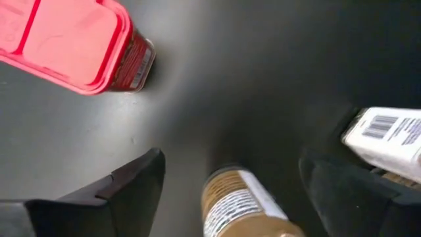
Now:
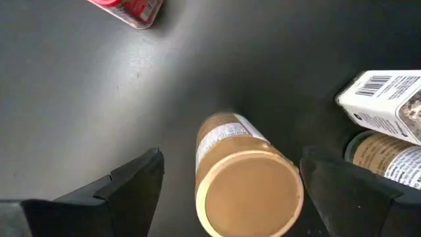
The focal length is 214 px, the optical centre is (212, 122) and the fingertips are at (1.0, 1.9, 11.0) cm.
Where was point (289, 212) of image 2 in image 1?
out of view
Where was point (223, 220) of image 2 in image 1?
out of view
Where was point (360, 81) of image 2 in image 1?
[364, 120]
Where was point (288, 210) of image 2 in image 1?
out of view
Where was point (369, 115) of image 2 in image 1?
[382, 158]
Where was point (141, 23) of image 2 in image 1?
[131, 90]
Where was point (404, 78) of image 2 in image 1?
[413, 120]
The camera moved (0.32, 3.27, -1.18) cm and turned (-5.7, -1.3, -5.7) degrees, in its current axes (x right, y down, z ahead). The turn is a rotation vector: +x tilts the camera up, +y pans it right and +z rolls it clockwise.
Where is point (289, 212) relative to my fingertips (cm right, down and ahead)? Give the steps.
Match in image 1: out of view, so can't triangulate
Estimated depth ≈ 10.0 cm
Right of the camera = (x - centre x) · depth / focal length = (289 - 212) · 10.0 / 214 = 3.6 cm
Down from the camera = (y - centre y) · depth / focal length = (212 - 122) · 10.0 / 214 = 4.2 cm
Offset = (right, down, depth) - fingertips = (3.6, 4.2, 10.0) - (1.0, 1.9, 11.0) = (2.6, 2.3, -1.0) cm
Would the fingertips close on that exact spot? no
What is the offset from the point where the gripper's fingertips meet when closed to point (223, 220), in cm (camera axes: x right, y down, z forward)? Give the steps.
Match in image 1: out of view, so can't triangulate
Estimated depth ≈ 9.8 cm
Right of the camera = (x - centre x) · depth / focal length = (223 - 212) · 9.8 / 214 = 0.5 cm
Down from the camera = (y - centre y) · depth / focal length = (220 - 122) · 9.8 / 214 = 4.5 cm
Offset = (right, down, depth) - fingertips = (0.5, 4.5, 9.8) - (1.0, 1.9, 11.0) = (-0.5, 2.6, -1.2) cm
Would the fingertips close on that exact spot? no
